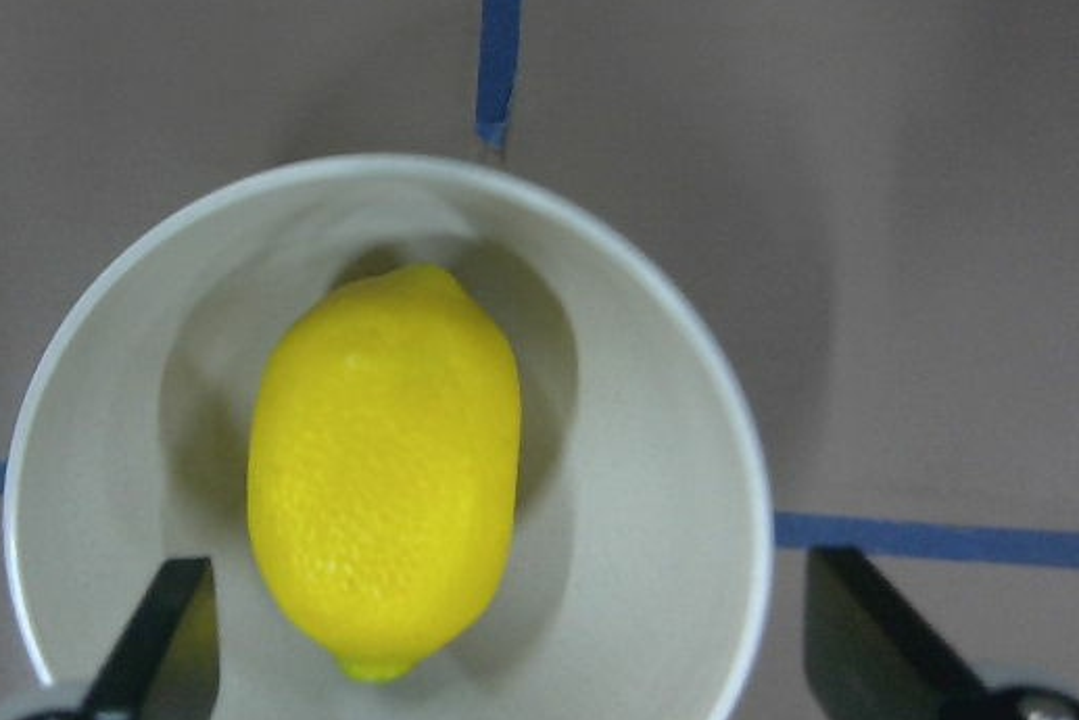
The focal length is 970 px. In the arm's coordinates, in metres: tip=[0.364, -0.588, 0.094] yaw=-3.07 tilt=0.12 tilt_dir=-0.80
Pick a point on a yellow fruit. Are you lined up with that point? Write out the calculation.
Yellow fruit: at (382, 453)
Going straight down, the gripper lands at: (505, 484)
Error right in the image ≈ -0.025 m
Error up in the image ≈ 0.009 m
Image right, in the arm's axes = (cos(yaw), sin(yaw)) = (cos(-3.07), sin(-3.07)) = (-0.997, -0.072)
Image up, in the arm's axes = (-sin(yaw), cos(yaw)) = (0.072, -0.997)
Move = error right × image right + error up × image up = -0.025 × (-0.997, -0.072) + 0.009 × (0.072, -0.997) = (0.026, -0.007) m
New position = tip + move = (0.364, -0.588) + (0.026, -0.007) = (0.390, -0.595) m
Distance to move = √(0.026² + (-0.007)²) = 0.027 m
Lined up (within 0.02 m)? 0.027 ≥ 0.02, so no
